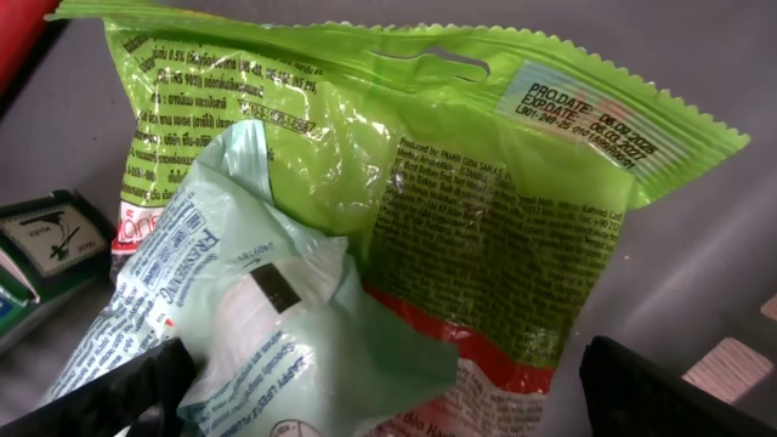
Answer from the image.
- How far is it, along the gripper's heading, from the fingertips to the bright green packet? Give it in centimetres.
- Around 2.5 cm forward.
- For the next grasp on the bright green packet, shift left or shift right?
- The answer is right.
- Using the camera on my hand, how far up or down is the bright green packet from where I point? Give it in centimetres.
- Offset is 4.6 cm up.
